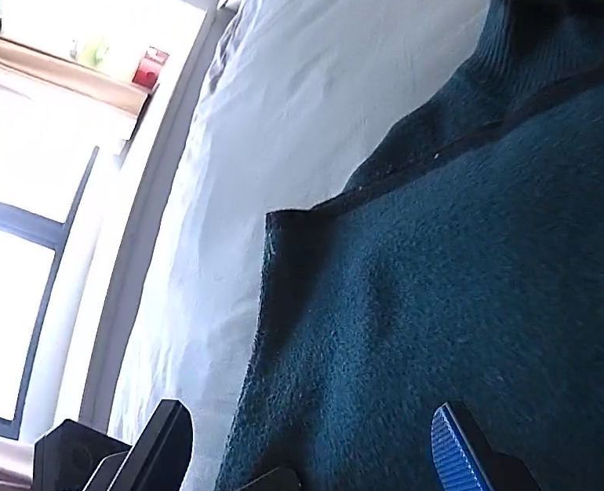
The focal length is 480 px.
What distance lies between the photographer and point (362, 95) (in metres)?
0.350

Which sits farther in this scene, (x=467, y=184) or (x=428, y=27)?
(x=428, y=27)

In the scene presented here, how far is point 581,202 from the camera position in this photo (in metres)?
0.148

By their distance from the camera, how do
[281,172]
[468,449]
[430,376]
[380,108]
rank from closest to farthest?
[468,449] → [430,376] → [380,108] → [281,172]

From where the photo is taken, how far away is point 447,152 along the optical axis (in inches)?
8.65

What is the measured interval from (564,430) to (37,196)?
2638 millimetres

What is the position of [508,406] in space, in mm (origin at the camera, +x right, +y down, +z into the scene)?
(70, 54, 147)

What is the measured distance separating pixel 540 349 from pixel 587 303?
22 millimetres

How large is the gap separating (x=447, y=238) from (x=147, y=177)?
5.287ft

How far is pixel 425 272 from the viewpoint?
0.206m

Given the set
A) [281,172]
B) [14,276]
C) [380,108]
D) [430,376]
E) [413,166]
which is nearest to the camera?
[430,376]

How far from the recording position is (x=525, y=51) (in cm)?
19.7

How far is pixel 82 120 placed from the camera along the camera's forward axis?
233.6 centimetres

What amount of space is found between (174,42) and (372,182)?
89.69 inches

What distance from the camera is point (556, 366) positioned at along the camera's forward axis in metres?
0.136

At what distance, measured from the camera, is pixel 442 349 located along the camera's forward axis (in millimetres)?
183

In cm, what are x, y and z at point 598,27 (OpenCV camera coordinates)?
(12.5, -9.5, 16.3)

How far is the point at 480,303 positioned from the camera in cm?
17.4

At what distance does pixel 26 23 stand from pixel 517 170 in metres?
2.712

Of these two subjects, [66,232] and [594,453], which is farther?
[66,232]

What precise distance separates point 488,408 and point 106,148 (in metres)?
2.655

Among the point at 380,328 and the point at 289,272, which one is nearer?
the point at 380,328

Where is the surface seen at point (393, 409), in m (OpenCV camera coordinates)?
(0.038, 0.068, 0.191)
